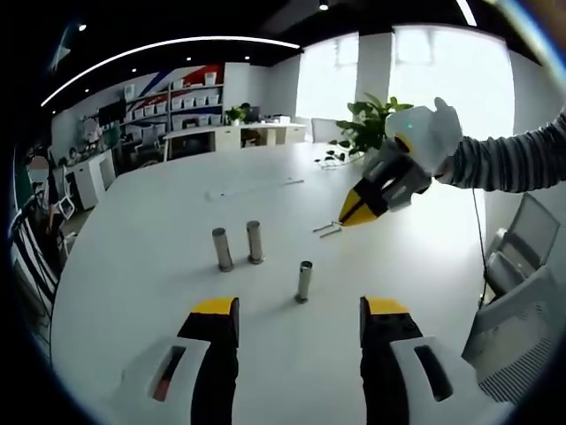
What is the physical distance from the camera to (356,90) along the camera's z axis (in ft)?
7.742

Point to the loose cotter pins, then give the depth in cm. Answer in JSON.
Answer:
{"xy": [332, 226], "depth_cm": 37.7}

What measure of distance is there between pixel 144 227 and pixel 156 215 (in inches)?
2.07

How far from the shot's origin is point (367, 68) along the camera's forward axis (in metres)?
2.038

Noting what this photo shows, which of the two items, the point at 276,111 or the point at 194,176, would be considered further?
the point at 276,111

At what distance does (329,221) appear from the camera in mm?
392

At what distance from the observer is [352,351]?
6.39 inches

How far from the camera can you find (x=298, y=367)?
14.7 centimetres

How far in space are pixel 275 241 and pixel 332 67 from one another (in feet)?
12.880

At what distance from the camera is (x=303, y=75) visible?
11.417 ft

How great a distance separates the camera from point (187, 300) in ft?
0.654

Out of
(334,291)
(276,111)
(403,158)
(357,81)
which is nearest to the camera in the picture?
(403,158)

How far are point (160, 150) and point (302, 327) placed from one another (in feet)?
15.525

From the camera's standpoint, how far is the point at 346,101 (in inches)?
111.45

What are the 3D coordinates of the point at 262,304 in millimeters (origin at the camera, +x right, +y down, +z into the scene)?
(-41, 110, 214)

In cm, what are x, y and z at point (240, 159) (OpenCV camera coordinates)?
(-24.5, -25.2, 78.6)

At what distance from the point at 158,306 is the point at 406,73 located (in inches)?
121.54

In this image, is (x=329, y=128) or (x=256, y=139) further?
(x=256, y=139)

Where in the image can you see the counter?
(132,266)
